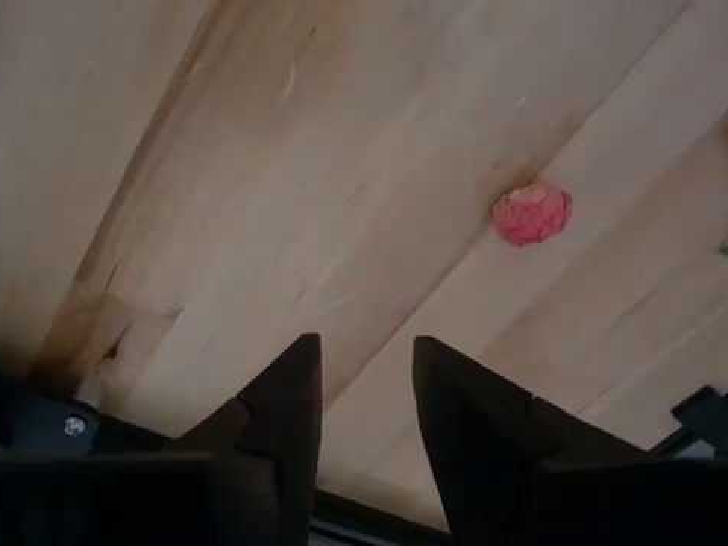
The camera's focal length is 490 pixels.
<question>Are the camera and the point at (671, 434) separated by more than 10 cm? Reply YES or NO.</question>
<answer>YES.</answer>
<question>what is distance of the point at (340, 496) to the camera
In cm, please.</question>
<answer>29.4 cm.</answer>
<question>Depth estimate for the point at (618, 213), please. In cm, please.</question>
<answer>22.4 cm.</answer>
<question>From where this photo was taken, how far away is the point at (349, 302)? In cm, please.</question>
<answer>22.3 cm.</answer>
<question>Estimate depth: the point at (175, 32). In cm, please.</question>
<answer>15.6 cm.</answer>
<question>Give the depth of the point at (367, 200) relative to the camera. In cm, please.</question>
<answer>19.9 cm.</answer>
<question>Estimate how far from the lens the point at (102, 445) is. In cm, please.</question>
<answer>21.8 cm.</answer>
